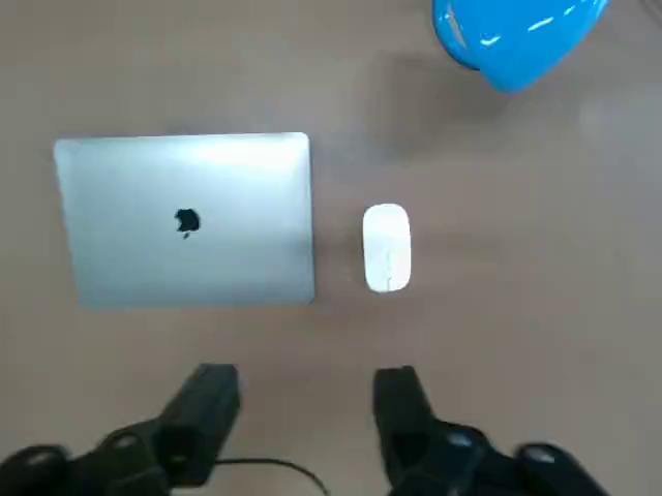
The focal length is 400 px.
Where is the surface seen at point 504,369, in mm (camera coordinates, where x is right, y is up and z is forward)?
(234, -162, 549)

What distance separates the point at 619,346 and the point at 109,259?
27.13 inches

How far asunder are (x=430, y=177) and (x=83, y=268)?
0.45 m

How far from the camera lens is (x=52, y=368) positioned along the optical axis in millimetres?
531

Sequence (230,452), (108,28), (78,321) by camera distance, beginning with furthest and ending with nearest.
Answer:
1. (230,452)
2. (78,321)
3. (108,28)

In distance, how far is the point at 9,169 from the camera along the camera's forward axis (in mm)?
484

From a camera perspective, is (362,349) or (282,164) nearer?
(282,164)

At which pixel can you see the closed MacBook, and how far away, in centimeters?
[183, 220], 49.2 centimeters

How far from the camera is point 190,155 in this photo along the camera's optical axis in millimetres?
479

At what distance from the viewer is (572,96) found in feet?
1.59

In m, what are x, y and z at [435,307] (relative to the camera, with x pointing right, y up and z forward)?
(0.135, -0.073, 0.530)

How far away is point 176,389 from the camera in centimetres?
54.0

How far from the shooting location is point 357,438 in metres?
0.56

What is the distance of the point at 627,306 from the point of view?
53.7cm

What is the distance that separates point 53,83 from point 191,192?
0.668 ft

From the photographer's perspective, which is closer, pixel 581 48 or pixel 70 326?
pixel 581 48

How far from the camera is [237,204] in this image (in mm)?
490

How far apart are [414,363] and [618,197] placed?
34.0cm
